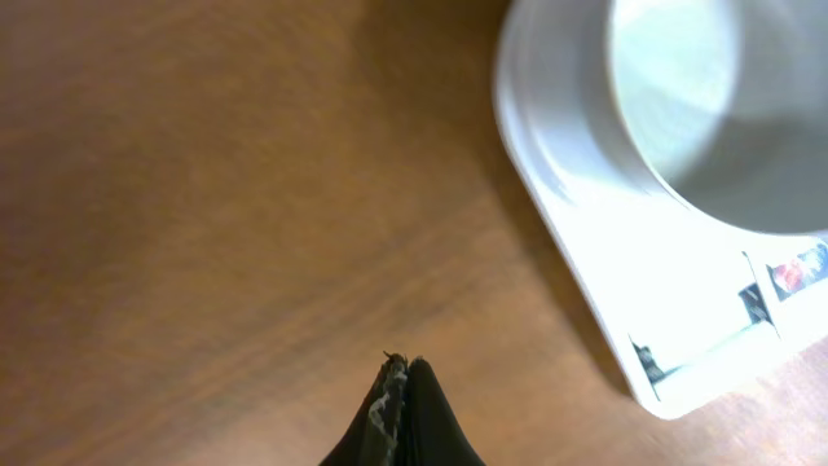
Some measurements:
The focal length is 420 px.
- How much more forward travel do the fingers need to be level with the white scale located at x=708, y=311?
- Along where the gripper points, the separation between its tips and the white scale located at x=708, y=311 is 4 inches.
- Can you see if the white scale located at x=708, y=311 is left of the fingertips?
- No
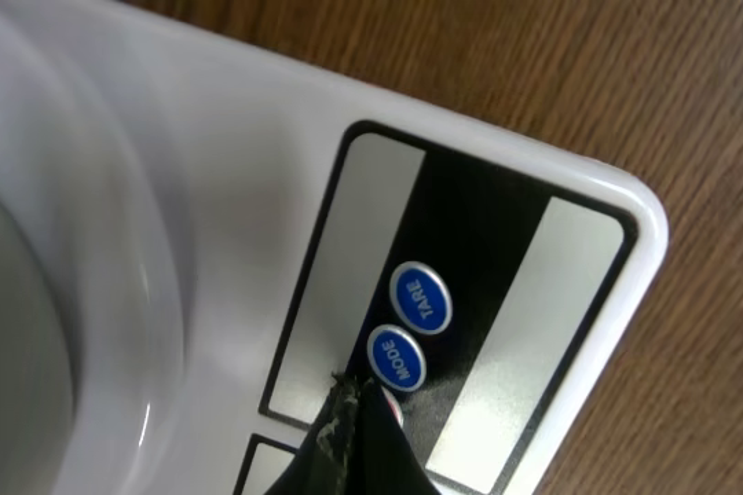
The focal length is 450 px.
- Can you see if the white scale located at x=215, y=179 is left of the fingertips?
- Yes
